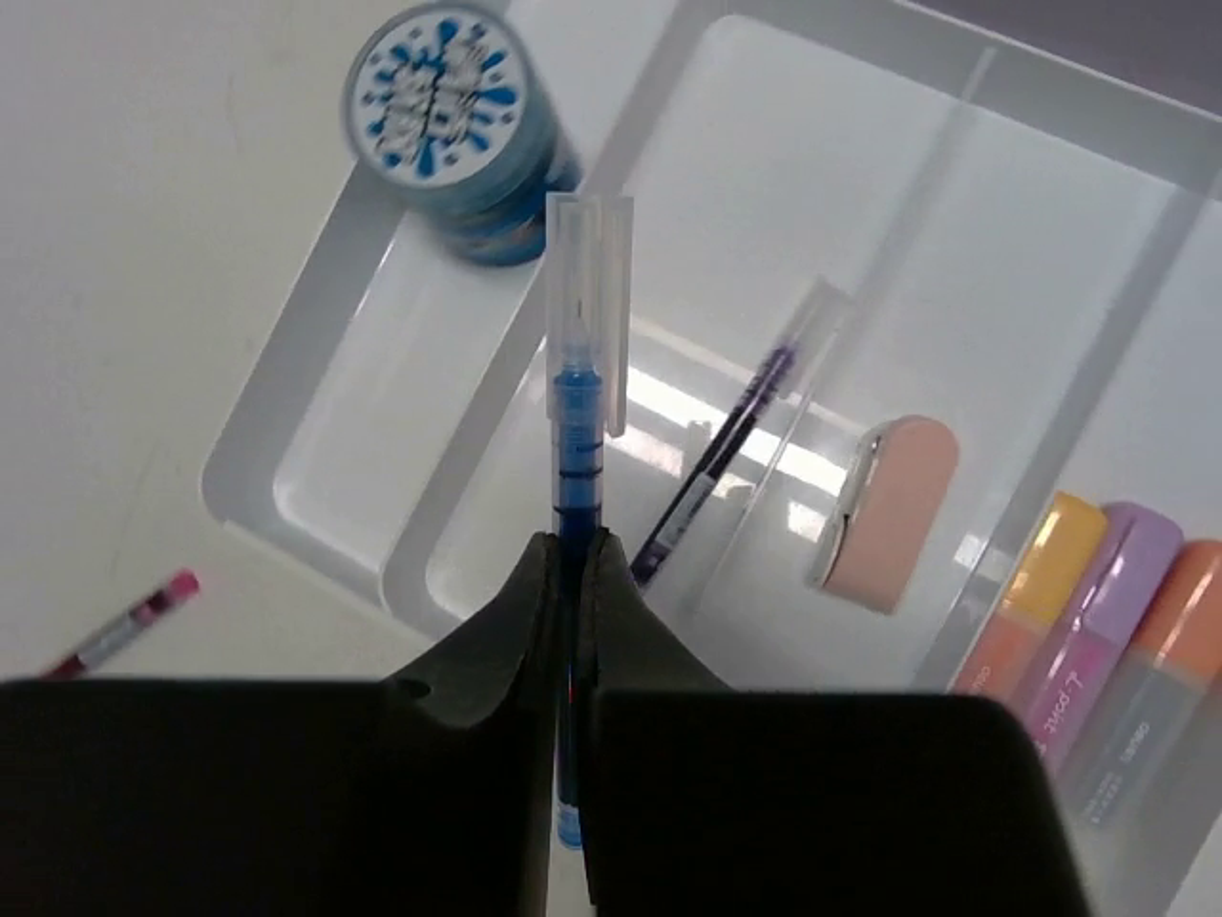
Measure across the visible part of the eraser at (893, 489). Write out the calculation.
Actual size ≈ 6.3 cm
Endpoints: (847, 601), (923, 418)
Size in the image = sqrt((923 - 847)^2 + (601 - 418)^2) = 198 px
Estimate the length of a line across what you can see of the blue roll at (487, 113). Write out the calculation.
Actual size ≈ 5.8 cm
Endpoints: (404, 200), (532, 66)
Size in the image = sqrt((532 - 404)^2 + (200 - 66)^2) = 185 px
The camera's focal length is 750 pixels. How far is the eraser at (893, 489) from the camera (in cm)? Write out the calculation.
Distance = focal length * actual size / size in the image = 750 * 6.3 / 198 = 23.9 cm
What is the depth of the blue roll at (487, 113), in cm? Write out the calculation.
Distance = focal length * actual size / size in the image = 750 * 5.8 / 185 = 23.5 cm
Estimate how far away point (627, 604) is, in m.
0.11
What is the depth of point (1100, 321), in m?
0.26
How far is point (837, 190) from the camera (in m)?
0.28
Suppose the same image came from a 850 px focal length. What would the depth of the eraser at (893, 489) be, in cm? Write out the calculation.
Distance = focal length * actual size / size in the image = 850 * 6.3 / 198 = 27.0 cm
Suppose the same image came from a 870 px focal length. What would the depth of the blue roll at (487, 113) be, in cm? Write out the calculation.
Distance = focal length * actual size / size in the image = 870 * 5.8 / 185 = 27.3 cm
